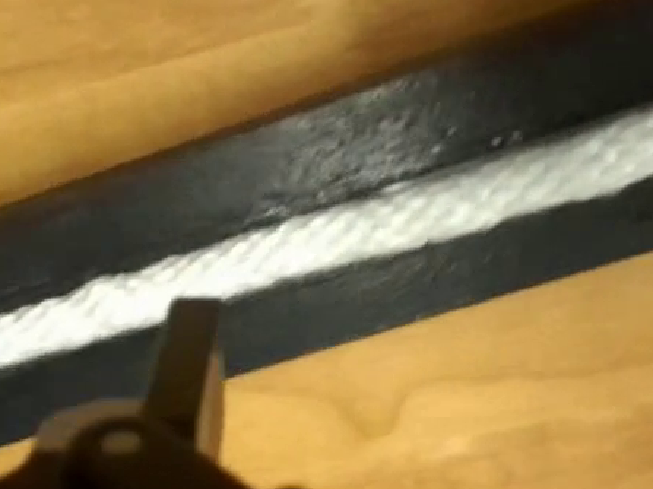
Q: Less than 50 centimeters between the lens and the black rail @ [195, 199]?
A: Yep.
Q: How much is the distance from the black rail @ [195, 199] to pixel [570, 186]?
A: 10.0 centimeters.
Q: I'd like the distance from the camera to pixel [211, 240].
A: 29.4 centimeters.
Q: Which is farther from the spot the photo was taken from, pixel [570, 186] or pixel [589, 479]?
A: Pixel [589, 479].
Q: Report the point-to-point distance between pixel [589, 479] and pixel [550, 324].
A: 6.3 centimeters.
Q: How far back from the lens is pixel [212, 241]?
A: 29.4 centimeters.
